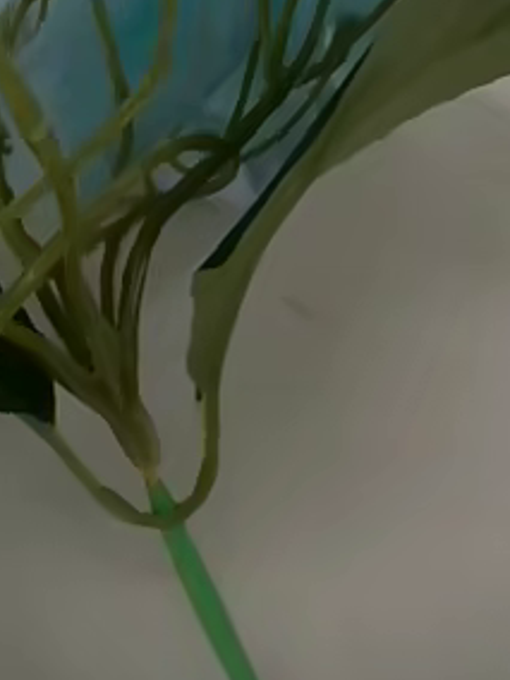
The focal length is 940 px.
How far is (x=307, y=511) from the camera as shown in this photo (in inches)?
6.88

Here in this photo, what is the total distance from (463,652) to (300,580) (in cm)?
3.6

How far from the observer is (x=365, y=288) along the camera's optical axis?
17.8 cm

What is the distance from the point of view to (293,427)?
0.17m

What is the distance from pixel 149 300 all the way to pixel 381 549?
64mm

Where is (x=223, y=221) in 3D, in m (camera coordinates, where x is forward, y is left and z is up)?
(0.172, 0.006, 0.022)

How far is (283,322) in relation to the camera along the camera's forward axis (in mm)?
174

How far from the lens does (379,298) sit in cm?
17.9

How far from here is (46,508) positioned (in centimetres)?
16.4

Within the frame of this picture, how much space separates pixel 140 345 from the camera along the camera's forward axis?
0.552ft

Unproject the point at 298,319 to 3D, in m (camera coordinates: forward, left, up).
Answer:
(0.175, -0.008, 0.004)

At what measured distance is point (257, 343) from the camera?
0.17 meters

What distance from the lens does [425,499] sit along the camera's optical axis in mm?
180

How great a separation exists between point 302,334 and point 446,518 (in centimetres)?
4.5

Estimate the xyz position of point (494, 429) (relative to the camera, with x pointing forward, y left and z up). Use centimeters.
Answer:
(18.4, -4.7, -1.7)

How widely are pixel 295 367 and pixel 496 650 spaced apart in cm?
6.8

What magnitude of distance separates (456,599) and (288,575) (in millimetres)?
34
